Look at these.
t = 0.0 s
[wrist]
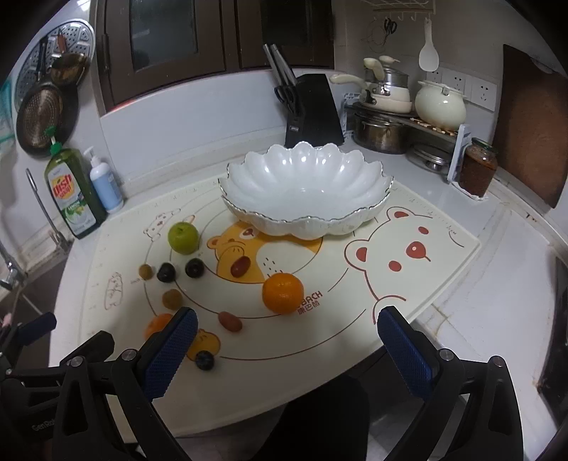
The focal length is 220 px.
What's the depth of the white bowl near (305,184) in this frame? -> Maybe 17.0 in.
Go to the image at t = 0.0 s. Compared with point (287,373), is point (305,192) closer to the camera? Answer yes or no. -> No.
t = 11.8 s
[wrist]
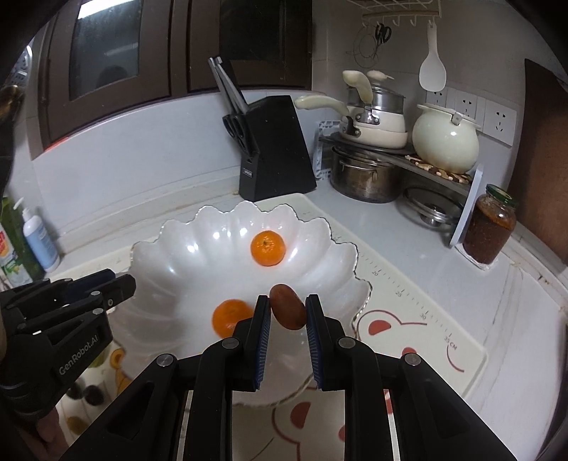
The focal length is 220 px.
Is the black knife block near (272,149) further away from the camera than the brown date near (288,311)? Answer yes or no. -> Yes.
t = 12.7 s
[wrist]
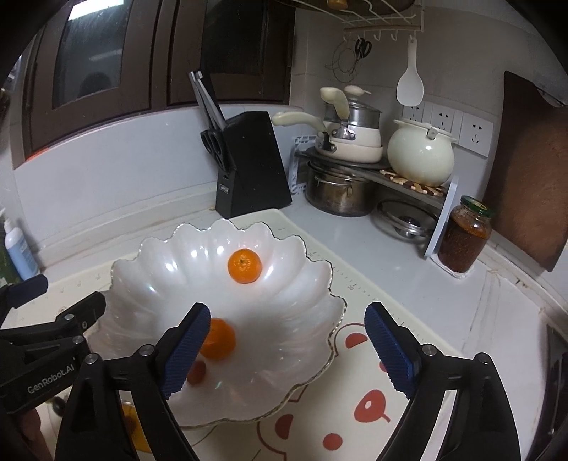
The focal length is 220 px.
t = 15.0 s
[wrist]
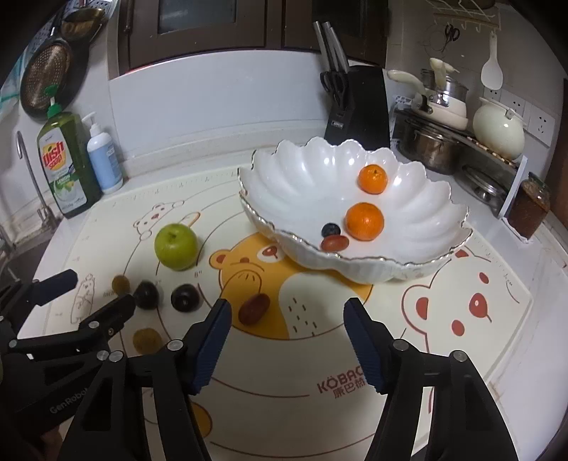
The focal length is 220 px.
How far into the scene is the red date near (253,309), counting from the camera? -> Somewhere near 6.8 in.
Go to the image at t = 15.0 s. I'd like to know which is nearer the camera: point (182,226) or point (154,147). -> Looks like point (182,226).
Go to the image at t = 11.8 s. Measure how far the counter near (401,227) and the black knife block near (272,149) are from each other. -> About 12.2 in.
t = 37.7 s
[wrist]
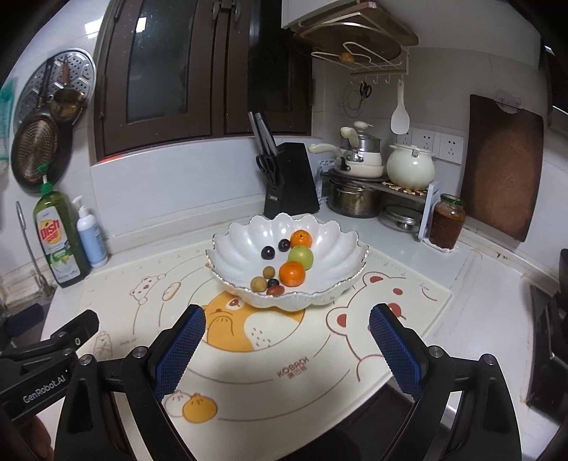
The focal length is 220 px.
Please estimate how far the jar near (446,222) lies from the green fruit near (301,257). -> Best guess: 16.7 in.
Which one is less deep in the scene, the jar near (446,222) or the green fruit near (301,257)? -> The green fruit is nearer.
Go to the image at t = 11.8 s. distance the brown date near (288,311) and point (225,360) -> The distance is about 2.1 in.
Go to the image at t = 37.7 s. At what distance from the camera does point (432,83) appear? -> Maybe 18.0 in.
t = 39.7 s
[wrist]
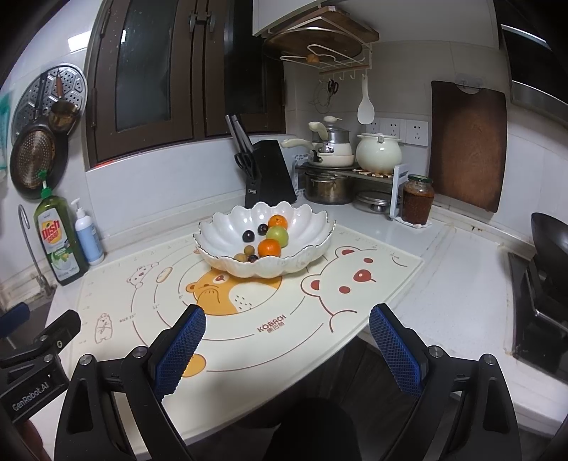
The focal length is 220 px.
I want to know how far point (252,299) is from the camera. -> I'd estimate 13.5 in.
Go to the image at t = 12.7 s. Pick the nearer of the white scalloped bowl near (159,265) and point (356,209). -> The white scalloped bowl near (159,265) sits closer.
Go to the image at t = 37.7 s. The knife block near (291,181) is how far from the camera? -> Depth: 24.0 in.
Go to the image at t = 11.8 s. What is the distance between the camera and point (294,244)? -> 12.0 in or so.
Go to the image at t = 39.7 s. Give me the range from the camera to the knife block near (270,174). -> About 26.4 in from the camera.
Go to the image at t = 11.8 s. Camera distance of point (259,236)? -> Roughly 11.7 in.
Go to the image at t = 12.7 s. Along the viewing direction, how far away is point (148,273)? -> About 10.5 in.
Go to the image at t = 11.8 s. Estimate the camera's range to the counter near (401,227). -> Approximately 16.3 in.
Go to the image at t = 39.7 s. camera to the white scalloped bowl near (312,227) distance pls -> It's roughly 19.7 in from the lens.
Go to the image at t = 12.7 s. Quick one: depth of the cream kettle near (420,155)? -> About 13.8 in from the camera.
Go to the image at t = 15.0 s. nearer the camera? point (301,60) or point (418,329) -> Point (418,329).
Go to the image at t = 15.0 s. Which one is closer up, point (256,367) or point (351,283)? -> Point (256,367) is closer.
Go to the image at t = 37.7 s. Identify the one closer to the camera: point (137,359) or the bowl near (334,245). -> It's point (137,359).
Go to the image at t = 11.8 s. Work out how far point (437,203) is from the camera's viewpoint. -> Around 16.2 in.
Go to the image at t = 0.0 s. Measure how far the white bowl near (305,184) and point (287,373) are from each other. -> 13.8 in
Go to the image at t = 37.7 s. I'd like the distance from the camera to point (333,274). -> 15.9 in.
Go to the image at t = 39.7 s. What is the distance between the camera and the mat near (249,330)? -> About 11.2 in.
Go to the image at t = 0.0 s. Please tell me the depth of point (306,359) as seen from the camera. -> Approximately 7.8 in.
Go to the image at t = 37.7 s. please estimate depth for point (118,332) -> Depth: 10.1 in.
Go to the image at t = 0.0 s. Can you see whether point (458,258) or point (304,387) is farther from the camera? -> point (458,258)
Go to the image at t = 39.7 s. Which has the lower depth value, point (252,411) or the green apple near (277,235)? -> Point (252,411) sits closer.
